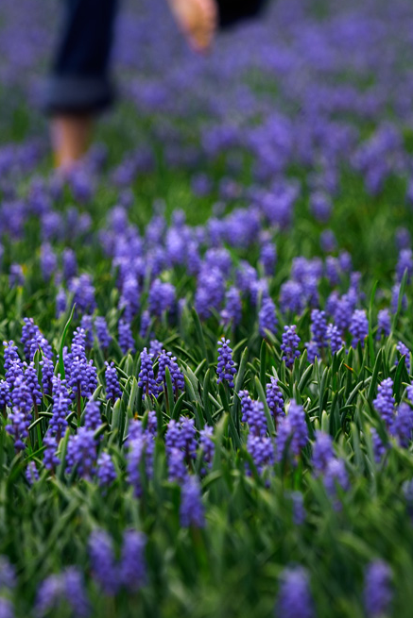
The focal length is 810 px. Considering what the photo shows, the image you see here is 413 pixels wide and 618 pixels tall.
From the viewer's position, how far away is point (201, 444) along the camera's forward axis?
2185 millimetres

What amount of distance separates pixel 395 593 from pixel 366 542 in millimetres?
162

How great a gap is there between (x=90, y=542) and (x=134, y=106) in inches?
266

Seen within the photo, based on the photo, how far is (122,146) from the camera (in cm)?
660

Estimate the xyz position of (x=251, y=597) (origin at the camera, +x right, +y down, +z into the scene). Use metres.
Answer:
(0.10, 0.61, 1.73)

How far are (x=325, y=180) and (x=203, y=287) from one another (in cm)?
213

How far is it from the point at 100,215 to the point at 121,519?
2.90 meters

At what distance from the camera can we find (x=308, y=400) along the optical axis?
241 cm

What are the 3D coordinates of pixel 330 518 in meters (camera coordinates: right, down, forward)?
(0.27, 0.46, 1.80)

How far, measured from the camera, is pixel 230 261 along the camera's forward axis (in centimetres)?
355

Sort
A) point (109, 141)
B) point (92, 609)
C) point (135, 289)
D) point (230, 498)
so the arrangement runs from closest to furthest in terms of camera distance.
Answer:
1. point (92, 609)
2. point (230, 498)
3. point (135, 289)
4. point (109, 141)

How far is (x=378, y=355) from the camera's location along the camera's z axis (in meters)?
2.51

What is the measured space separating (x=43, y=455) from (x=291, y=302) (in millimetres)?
1245

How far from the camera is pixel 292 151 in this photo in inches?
233

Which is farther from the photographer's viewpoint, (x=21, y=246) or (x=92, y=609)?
(x=21, y=246)

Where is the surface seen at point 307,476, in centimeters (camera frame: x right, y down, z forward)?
(25, 42, 205)

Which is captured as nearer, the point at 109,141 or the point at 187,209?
the point at 187,209

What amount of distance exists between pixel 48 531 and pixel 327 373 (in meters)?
0.96

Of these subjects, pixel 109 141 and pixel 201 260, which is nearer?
pixel 201 260

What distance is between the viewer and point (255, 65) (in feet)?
30.5

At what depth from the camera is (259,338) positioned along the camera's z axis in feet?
9.92

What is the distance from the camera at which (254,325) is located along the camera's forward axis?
3.09 m

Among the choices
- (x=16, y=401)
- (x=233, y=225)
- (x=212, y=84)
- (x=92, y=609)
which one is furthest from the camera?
(x=212, y=84)
